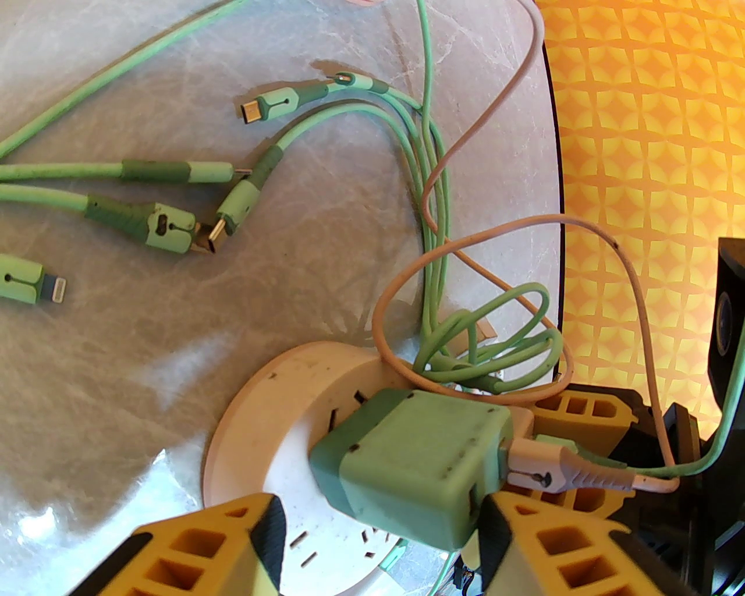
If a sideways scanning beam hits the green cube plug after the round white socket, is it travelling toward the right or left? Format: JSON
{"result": "right"}
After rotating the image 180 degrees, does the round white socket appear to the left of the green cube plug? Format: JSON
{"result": "no"}
